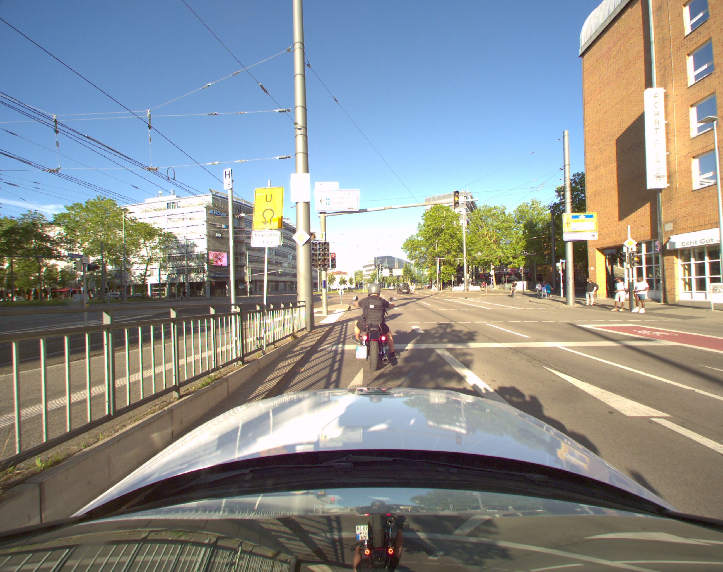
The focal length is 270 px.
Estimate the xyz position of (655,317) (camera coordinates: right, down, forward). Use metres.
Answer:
(12.31, 1.41, 11.55)

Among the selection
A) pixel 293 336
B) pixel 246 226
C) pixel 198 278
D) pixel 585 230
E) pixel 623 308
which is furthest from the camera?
pixel 198 278

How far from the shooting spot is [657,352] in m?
5.87

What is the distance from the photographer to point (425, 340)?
7548mm

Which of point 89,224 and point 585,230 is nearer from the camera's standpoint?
point 585,230

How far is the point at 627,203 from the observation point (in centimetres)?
1826

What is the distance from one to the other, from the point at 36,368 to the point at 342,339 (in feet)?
18.9

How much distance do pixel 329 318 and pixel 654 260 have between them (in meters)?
20.3

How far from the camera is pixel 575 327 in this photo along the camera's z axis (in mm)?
9328

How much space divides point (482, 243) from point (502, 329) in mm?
57817

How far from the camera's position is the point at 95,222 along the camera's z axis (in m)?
47.6

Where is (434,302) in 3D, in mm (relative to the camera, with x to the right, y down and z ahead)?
(5667, 1523, 22629)

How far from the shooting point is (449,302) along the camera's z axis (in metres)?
23.4

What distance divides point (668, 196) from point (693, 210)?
167cm

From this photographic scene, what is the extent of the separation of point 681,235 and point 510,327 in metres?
14.1

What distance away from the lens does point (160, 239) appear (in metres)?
53.7

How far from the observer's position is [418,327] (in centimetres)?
966

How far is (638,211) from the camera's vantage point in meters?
17.6

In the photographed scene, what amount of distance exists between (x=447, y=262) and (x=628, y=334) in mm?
59311

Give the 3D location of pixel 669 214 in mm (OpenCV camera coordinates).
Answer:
(17516, -3959, 15666)

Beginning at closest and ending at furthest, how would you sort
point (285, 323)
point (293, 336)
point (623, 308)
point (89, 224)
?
point (285, 323) → point (293, 336) → point (623, 308) → point (89, 224)

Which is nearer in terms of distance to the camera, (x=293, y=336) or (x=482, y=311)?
(x=293, y=336)

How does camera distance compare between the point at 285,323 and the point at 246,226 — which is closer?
the point at 246,226
